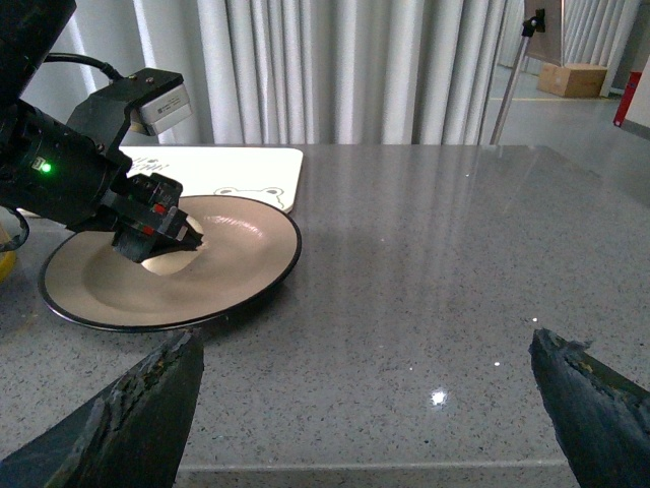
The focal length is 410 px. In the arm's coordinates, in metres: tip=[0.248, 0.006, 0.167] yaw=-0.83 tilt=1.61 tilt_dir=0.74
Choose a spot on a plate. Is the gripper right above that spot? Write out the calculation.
Plate: pixel (245, 276)
Going straight down, the gripper lands: below the picture
Offset right in the picture ≈ -0.086 m
Offset up in the picture ≈ 0.241 m
Picture right, in the arm's axes = (cos(yaw), sin(yaw)) = (cos(-0.83), sin(-0.83)) = (0.675, -0.738)
Picture up, in the arm's axes = (-sin(yaw), cos(yaw)) = (0.738, 0.675)
Move = offset right × picture right + offset up × picture up = -0.086 × (0.675, -0.738) + 0.241 × (0.738, 0.675) = (0.120, 0.226) m
New position = tip + move = (0.248, 0.006) + (0.120, 0.226) = (0.368, 0.232) m
Length of the move = √(0.120² + 0.226²) = 0.256 m
Lined up (within 0.02 m)? 0.256 ≥ 0.02, so no
